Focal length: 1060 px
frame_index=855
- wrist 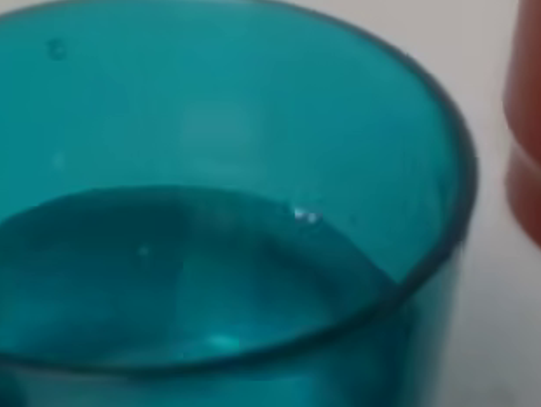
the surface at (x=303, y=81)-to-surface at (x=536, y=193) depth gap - 89 mm
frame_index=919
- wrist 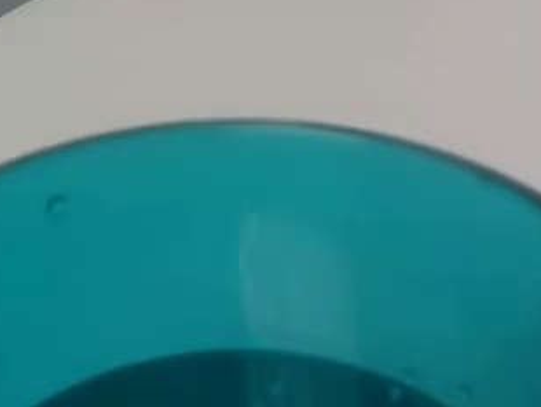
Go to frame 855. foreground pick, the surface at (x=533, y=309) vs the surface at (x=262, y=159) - The surface at (x=262, y=159)
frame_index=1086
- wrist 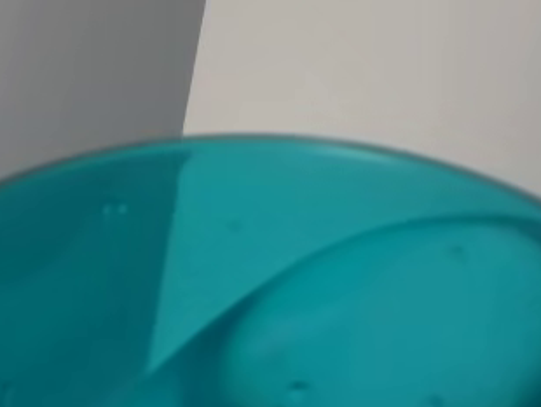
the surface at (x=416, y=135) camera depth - 345 mm
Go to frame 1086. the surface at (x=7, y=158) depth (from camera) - 459 mm
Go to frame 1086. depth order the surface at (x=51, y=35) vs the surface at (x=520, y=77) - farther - The surface at (x=51, y=35)
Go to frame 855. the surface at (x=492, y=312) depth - 242 mm
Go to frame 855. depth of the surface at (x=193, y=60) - 162 mm
